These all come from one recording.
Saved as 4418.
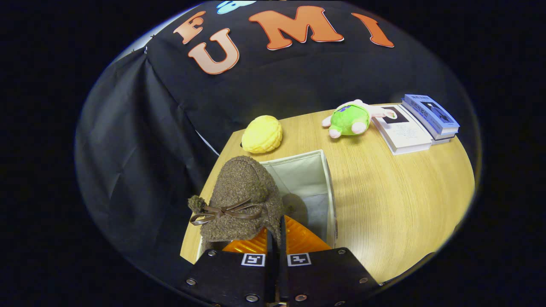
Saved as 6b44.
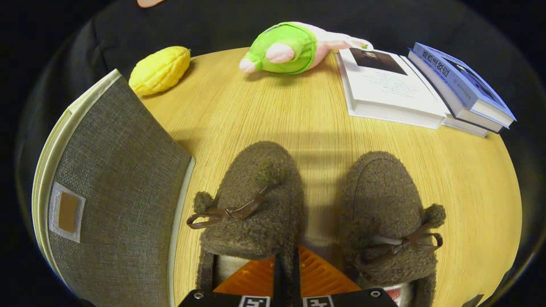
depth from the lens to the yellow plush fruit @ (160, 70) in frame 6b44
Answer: 0.331 m
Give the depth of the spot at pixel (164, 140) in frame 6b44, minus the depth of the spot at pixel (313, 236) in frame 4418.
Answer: 0.091 m
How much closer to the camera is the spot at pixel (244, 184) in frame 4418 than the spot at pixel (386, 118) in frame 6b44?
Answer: 0.104 m
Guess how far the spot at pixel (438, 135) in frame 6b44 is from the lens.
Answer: 0.219 m
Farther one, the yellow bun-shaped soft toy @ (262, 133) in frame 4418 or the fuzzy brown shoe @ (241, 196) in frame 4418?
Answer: the yellow bun-shaped soft toy
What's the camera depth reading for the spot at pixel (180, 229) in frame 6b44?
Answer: 0.196 m
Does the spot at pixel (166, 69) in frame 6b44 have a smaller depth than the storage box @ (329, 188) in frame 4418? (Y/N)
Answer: N
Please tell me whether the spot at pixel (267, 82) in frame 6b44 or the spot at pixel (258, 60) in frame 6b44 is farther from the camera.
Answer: the spot at pixel (267, 82) in frame 6b44
